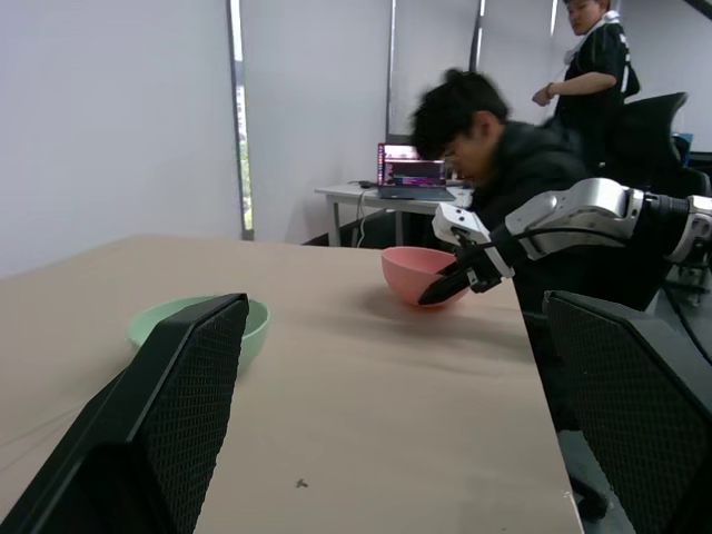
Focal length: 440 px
Query: What is the true 3D distance from the salmon-pink bowl located at (422, 275) to the spot at (652, 490) in centimeters?
Result: 45.5
Query: Compute the depth of the salmon-pink bowl located at (422, 275) in camera coordinates. Use centimeters.
Result: 52.0
Query: What distance is the spot at (403, 382) from the camera at in centimeters?
Result: 39.8
